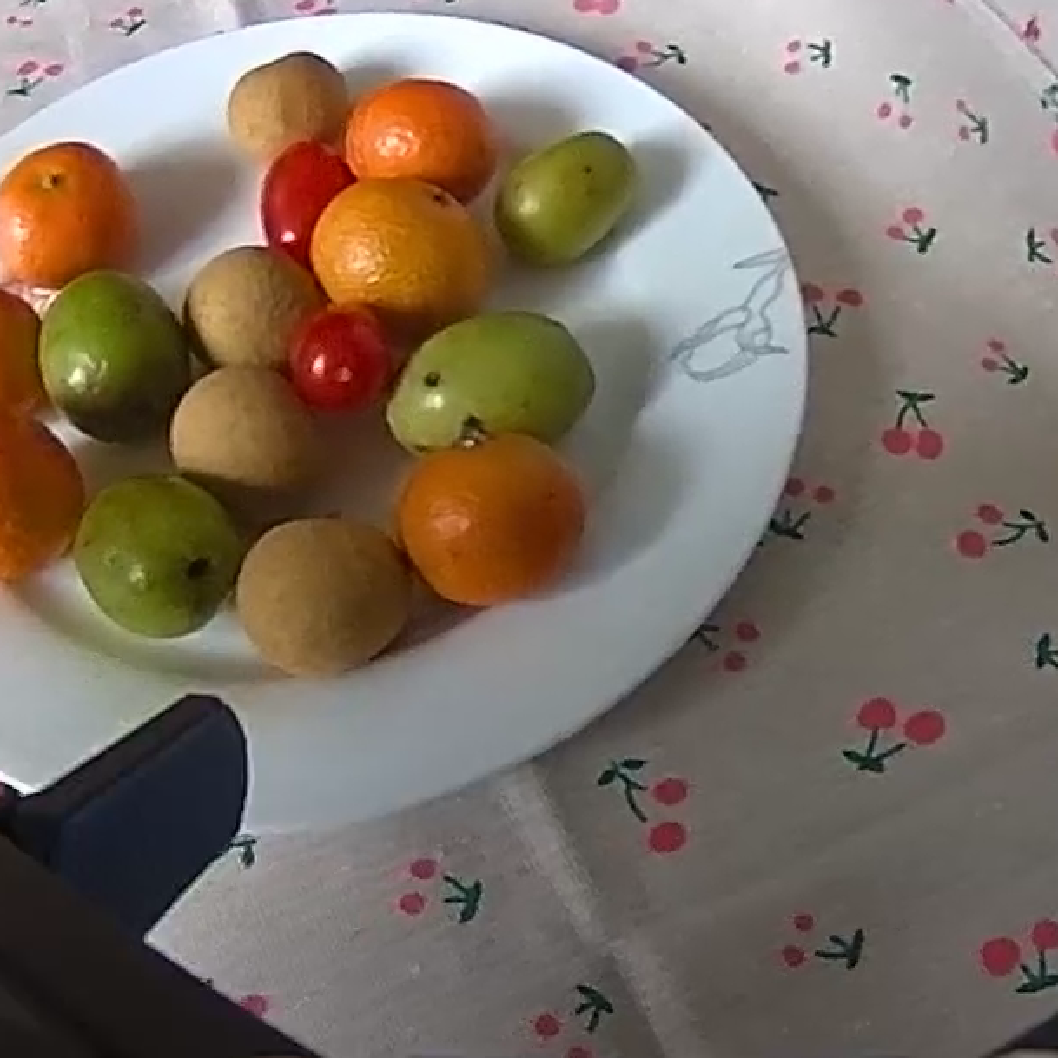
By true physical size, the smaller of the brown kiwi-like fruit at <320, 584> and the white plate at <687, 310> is the brown kiwi-like fruit.
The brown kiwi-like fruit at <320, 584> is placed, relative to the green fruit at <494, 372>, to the left in this shot.
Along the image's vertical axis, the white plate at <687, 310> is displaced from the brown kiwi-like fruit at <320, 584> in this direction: up.
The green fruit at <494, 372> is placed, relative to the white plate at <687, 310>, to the left in this shot.
